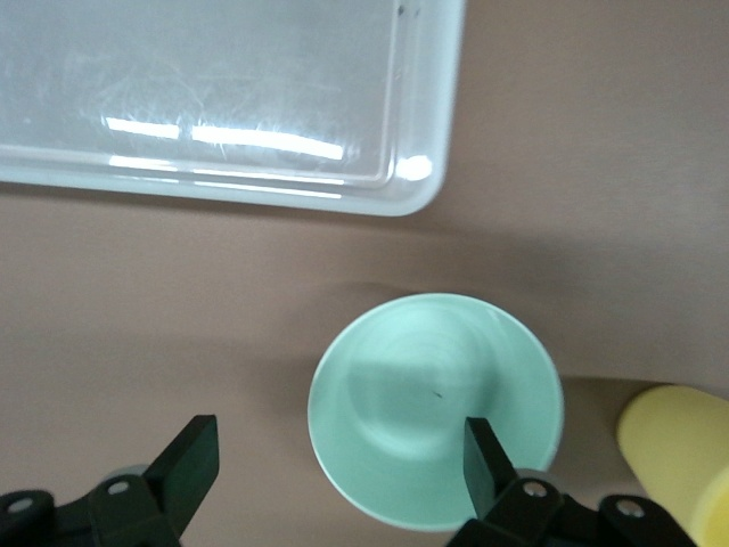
Fill the blank with right or left so the sentence is incorrect for the camera view: 'The gripper is not to the ___ of the yellow cup.'
Format: JSON
=> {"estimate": "left"}
To slide the yellow cup away from the centre of the photo, which side of it should I push, right or left? Format: JSON
=> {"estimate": "left"}
